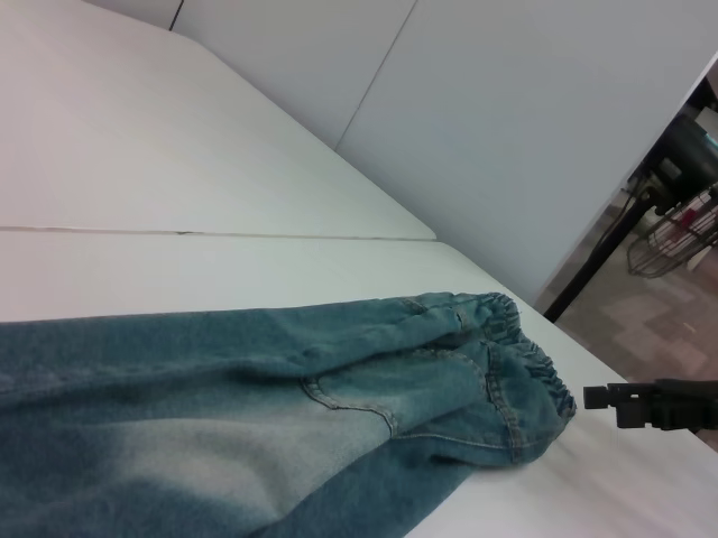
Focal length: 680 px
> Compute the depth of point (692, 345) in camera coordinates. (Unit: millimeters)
The depth is 3340 mm.
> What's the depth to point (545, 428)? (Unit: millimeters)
488 mm.
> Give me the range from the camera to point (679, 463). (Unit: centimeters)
It's 66.8 cm away.
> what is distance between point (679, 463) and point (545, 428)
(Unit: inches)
Roughly 10.4 in in a straight line.
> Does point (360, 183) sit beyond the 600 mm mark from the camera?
yep
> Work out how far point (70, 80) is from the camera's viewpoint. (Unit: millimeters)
About 713 mm from the camera.
